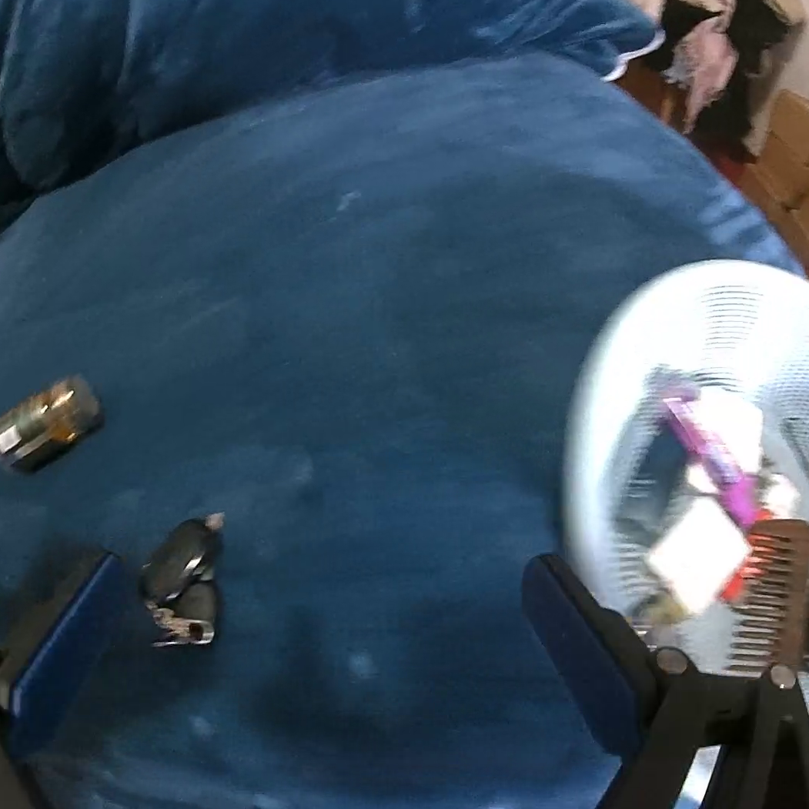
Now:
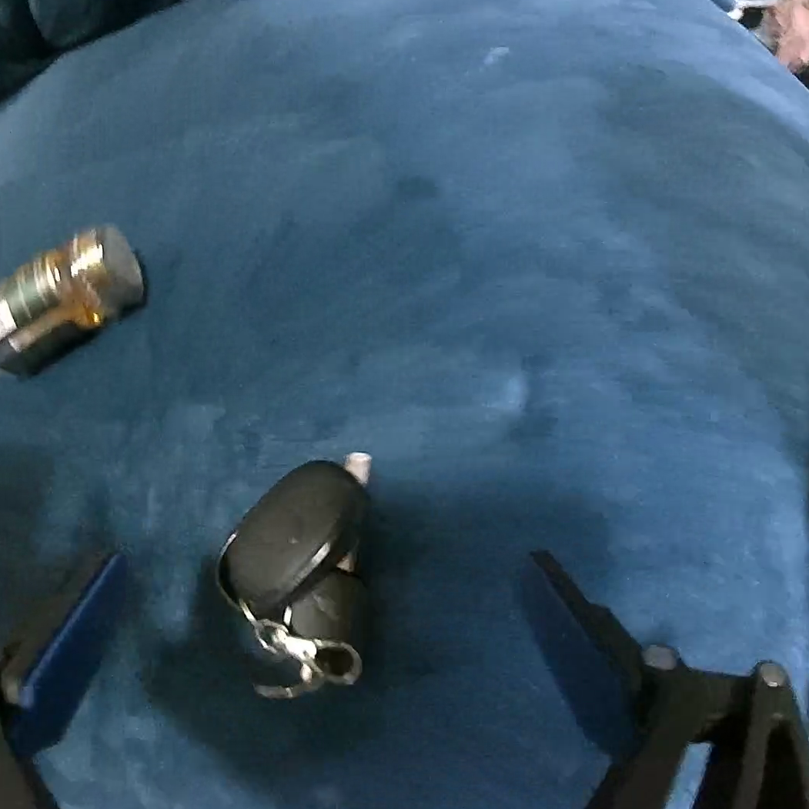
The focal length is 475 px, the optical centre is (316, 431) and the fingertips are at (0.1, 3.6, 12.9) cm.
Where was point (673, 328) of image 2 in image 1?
[422, 413]
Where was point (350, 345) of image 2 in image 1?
[214, 447]
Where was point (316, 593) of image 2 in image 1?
[189, 593]
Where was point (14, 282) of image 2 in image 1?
[17, 412]
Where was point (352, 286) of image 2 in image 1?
[220, 408]
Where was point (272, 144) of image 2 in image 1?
[180, 303]
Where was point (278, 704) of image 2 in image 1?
[166, 658]
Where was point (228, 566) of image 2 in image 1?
[144, 582]
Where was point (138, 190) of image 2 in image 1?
[94, 338]
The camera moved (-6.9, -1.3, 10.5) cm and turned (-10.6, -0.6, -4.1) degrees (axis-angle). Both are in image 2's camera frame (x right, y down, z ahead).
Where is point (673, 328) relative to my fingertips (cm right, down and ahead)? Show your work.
Match in image 1: (422, 413)
Lens distortion: too large to triangulate
Depth by eye: about 14.0 cm
Right of the camera: about 13.6 cm
Down from the camera: about -3.9 cm
From the fingertips = (right, down, depth) - fingertips = (13.6, -3.9, 14.0) - (0.1, 3.6, 12.9) = (13.5, -7.5, 1.1) cm
Would the fingertips close on that exact spot? no
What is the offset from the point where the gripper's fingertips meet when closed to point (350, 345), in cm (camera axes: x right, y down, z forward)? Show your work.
Match in image 1: (214, 447)
Lens distortion: small
With the camera's turn undone = (214, 447) rotated by (10.6, 0.6, 4.1) degrees = (220, 351)
Parallax in x = 220 - 350 = -130 px
Pixels from centre = 220 - 316 = -96 px
Depth = (focal length * move right - pixels from centre * move ahead) / parallax = (475 * (-6.9) - (-96) * 10.5) / (-130) = (-3277.5 - (-1008)) / (-130) = -2269.5 / (-130) = 17.5 cm
Right of the camera = (x - centre x) * depth / focal length = (350 - 316) * 17.5 / 475 = 1.3 cm
Down from the camera = (y - centre y) * depth / focal length = (345 - 431) * 17.5 / 475 = -3.2 cm
From the fingertips = (right, down, depth) - fingertips = (1.3, -3.2, 17.5) - (0.1, 3.6, 12.9) = (1.2, -6.8, 4.6) cm
Would the fingertips close on that exact spot? no
